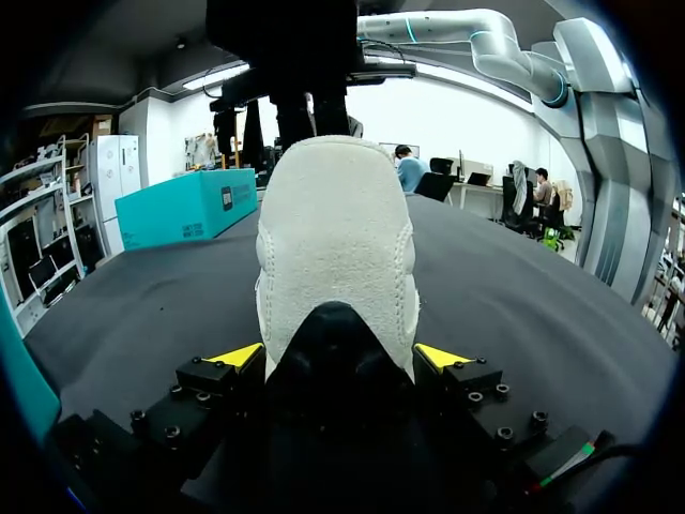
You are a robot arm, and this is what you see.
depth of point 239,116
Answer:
~1961 millimeters
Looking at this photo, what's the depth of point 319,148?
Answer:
~84 millimeters
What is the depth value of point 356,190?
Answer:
~84 millimeters
